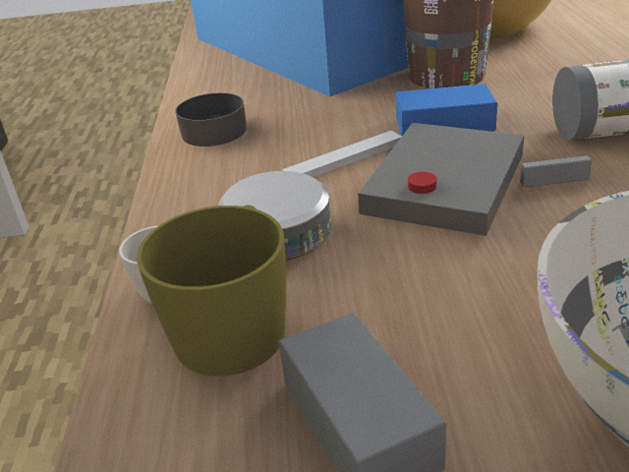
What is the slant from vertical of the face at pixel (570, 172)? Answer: 0 deg
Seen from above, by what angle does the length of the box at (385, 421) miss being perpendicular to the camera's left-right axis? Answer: 22 deg
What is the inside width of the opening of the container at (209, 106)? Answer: 0.068 m
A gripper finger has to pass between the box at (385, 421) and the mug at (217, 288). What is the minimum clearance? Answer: 0.019 m
